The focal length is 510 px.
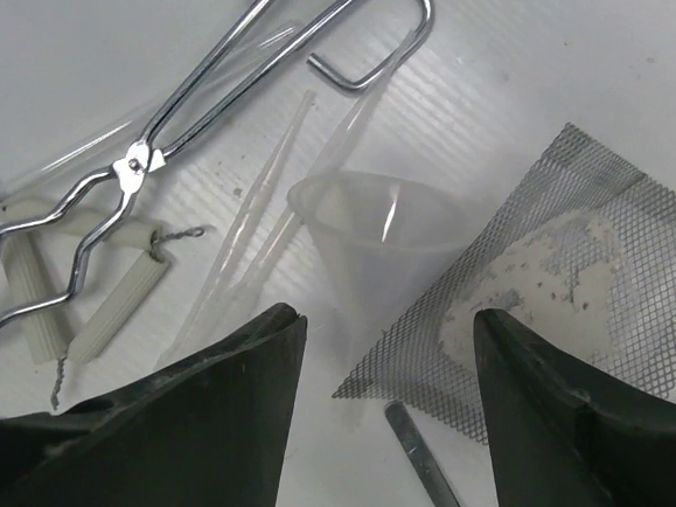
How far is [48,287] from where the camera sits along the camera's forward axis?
0.705ft

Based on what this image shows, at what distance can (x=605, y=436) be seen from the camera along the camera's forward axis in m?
0.057

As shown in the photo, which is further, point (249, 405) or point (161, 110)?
point (161, 110)

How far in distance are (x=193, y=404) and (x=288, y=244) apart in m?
0.128

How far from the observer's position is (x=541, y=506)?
82mm

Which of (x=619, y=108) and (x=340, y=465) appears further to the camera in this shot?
(x=340, y=465)

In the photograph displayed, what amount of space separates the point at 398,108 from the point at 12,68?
147 millimetres

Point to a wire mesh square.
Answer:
(582, 278)

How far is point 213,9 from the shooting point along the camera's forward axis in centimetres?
19.1

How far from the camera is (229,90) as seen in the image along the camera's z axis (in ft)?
0.641

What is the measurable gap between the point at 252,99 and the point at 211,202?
0.043m

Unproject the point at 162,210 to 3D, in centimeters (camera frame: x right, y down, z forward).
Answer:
(-6.8, -1.7, 20.6)

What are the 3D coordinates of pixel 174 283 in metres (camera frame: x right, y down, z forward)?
(-0.065, 0.012, 0.211)

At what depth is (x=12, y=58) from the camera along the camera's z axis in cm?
20.2

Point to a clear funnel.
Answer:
(371, 226)

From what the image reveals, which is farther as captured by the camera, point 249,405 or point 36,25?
point 36,25

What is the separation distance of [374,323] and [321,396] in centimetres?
3.9

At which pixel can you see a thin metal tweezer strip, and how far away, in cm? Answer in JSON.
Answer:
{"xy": [430, 471], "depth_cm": 21.4}

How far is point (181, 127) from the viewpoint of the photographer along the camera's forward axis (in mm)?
201

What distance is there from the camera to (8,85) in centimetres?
20.4
